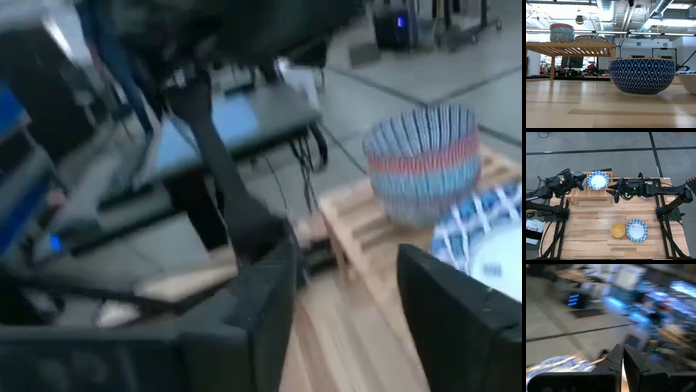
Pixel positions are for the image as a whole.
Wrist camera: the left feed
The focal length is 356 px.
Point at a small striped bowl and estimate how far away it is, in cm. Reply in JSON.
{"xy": [422, 152], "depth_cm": 32.7}
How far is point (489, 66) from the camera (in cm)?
314.9
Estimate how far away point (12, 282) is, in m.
0.48
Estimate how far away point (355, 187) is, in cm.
51.2
